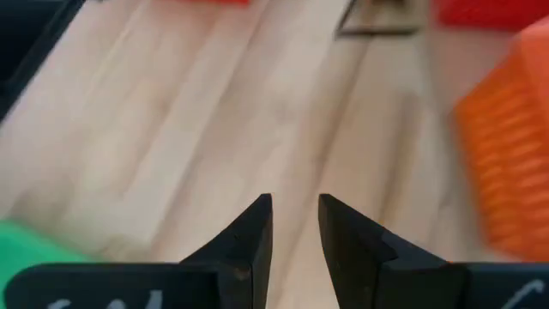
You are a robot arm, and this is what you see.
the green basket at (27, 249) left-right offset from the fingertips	Left by 0.245 m.
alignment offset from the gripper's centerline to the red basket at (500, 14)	Right by 0.286 m / up by 0.104 m.
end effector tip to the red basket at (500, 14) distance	0.434 m.
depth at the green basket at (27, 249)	0.262 m.
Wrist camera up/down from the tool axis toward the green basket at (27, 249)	Down.
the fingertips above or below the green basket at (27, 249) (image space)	Above.
